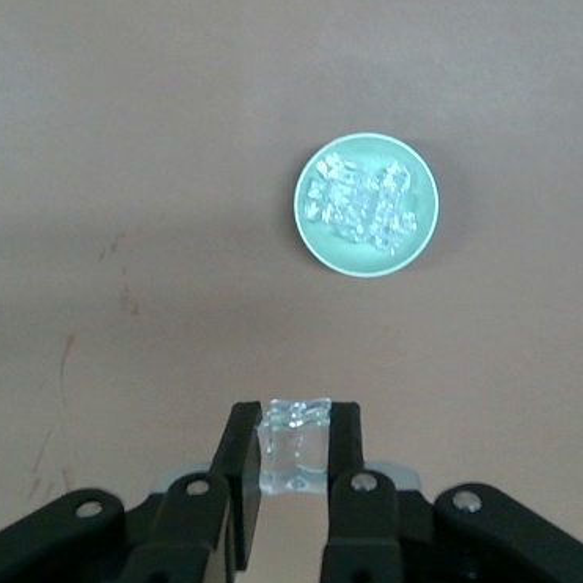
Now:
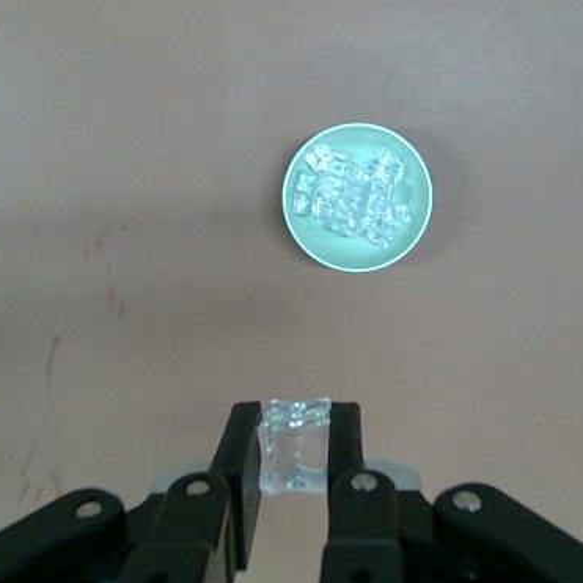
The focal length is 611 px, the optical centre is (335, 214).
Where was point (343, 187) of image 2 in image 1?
[352, 195]
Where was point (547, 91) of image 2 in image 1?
[549, 106]
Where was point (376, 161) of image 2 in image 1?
[384, 170]
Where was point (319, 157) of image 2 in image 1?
[330, 166]
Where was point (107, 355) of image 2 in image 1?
[120, 355]
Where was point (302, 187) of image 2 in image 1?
[313, 194]
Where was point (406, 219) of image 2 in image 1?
[412, 226]
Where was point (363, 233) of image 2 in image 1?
[371, 239]
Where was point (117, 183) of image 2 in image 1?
[133, 187]
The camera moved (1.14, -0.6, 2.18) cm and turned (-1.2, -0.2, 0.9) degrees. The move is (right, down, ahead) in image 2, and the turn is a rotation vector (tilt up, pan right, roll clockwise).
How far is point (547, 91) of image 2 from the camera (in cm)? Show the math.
In image 1: (549, 106)
Lens distortion: small
Corrected for the turn = (549, 106) rotated by (1.2, 0.2, -0.9) degrees = (550, 89)
Shift in x = 550 − 547 = 3 px, too small to triangulate
Estimated depth ≈ 58.2 cm
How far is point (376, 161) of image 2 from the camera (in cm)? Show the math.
In image 1: (384, 170)
Lens distortion: small
Corrected for the turn = (384, 170) rotated by (1.2, 0.2, -0.9) degrees = (385, 156)
Shift in x = 385 − 376 = 9 px, too small to triangulate
Estimated depth ≈ 57.4 cm
